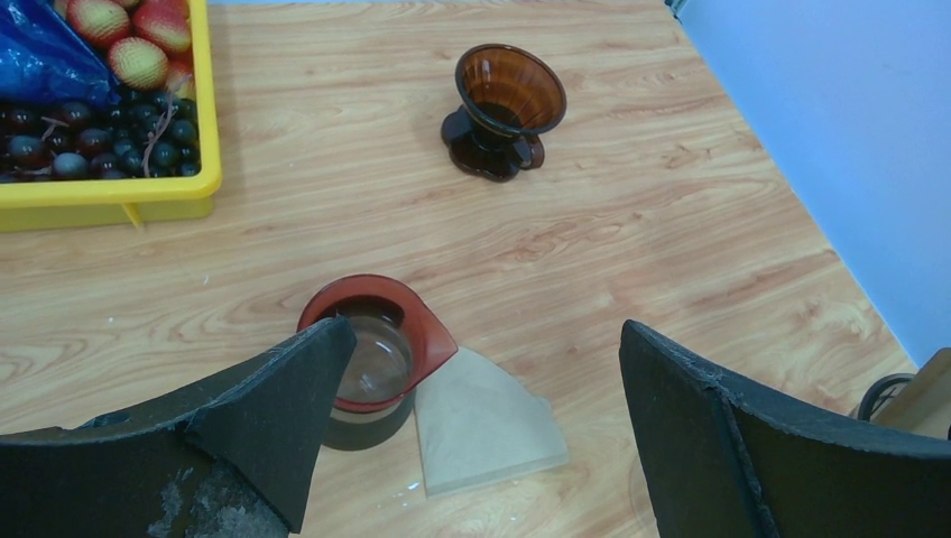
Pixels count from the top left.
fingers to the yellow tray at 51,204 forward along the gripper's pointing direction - 0.146 meters
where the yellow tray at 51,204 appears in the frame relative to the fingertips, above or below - above
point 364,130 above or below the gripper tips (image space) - above
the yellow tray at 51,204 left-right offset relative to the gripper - 0.277 meters to the left
